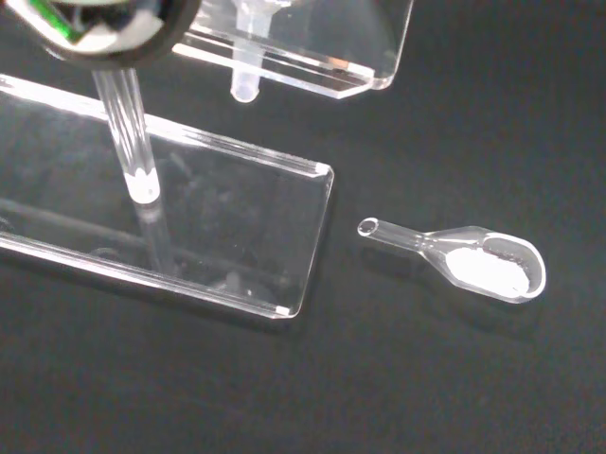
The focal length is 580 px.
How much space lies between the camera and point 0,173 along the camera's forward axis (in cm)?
31.6

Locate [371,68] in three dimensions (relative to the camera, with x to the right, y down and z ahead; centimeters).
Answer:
(1.7, -4.1, 14.9)

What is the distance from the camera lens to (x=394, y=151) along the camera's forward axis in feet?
1.171

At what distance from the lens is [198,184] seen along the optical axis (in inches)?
12.95

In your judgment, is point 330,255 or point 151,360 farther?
point 330,255

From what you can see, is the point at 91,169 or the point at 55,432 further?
the point at 91,169

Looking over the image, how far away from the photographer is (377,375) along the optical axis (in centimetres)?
30.0

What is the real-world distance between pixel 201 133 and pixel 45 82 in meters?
0.095

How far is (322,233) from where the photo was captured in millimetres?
328

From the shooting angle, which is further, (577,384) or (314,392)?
(577,384)

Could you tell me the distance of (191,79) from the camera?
0.358 meters

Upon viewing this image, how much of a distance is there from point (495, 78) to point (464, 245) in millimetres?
134

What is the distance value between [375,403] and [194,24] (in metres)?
0.212

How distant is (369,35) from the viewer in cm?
15.2

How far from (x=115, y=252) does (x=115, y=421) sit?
8.6cm

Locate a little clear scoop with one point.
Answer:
(473, 262)

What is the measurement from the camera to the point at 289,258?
1.045ft

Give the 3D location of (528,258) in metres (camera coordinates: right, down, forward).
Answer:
(0.124, 0.017, 0.324)
